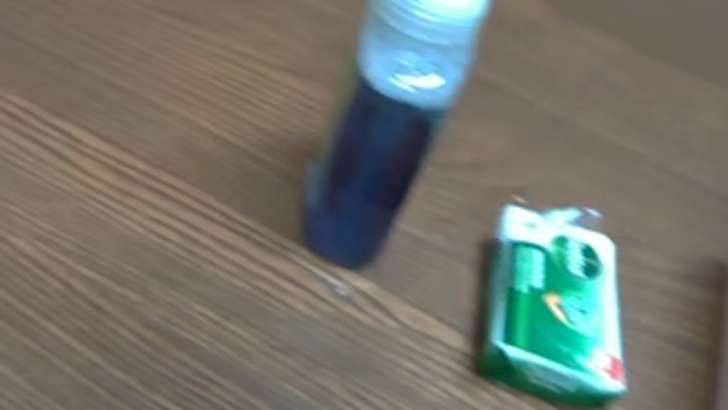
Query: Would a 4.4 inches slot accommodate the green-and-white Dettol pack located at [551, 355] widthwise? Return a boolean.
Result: true
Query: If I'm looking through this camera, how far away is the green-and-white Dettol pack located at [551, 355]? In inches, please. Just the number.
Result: 11.3
